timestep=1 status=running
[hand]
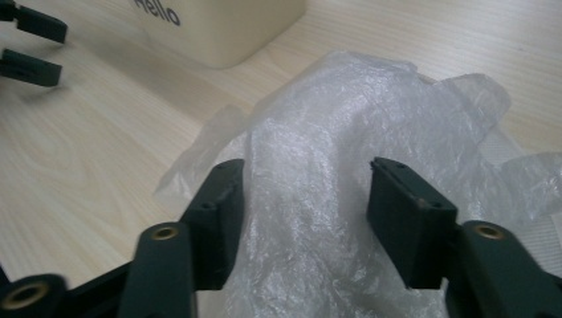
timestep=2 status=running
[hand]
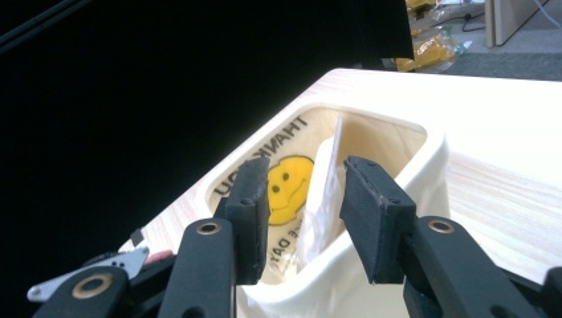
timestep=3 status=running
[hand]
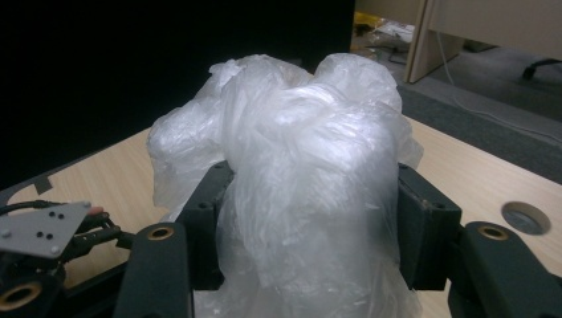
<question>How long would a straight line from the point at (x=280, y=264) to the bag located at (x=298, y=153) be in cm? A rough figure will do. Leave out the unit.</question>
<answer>3</answer>
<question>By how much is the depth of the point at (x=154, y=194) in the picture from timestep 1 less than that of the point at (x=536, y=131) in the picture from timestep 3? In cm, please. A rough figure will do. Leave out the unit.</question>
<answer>118</answer>
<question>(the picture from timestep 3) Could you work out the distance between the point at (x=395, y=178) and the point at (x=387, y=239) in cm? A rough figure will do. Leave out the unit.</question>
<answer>2</answer>
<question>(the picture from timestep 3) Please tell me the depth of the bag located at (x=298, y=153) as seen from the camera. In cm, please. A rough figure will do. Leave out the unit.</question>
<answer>8</answer>
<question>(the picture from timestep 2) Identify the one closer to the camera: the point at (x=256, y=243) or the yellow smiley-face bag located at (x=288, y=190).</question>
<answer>point at (x=256, y=243)</answer>
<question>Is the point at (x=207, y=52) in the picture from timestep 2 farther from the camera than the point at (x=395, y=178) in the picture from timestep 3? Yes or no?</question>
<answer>yes</answer>
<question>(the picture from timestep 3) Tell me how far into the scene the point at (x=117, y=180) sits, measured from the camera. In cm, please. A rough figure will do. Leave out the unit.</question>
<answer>46</answer>
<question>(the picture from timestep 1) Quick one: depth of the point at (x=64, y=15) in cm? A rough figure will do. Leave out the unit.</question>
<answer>36</answer>
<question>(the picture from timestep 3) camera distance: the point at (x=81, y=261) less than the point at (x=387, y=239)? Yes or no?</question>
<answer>no</answer>
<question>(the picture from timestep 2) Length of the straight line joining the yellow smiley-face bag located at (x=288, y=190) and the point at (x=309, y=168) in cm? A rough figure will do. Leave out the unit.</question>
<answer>3</answer>
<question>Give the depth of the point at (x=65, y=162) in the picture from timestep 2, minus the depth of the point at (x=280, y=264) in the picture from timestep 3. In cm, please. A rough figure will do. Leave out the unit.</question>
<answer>95</answer>
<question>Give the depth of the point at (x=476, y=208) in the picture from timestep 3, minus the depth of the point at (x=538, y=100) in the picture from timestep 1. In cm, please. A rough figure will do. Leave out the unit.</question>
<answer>15</answer>
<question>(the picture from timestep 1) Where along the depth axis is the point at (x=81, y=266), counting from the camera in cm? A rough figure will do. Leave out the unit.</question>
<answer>17</answer>
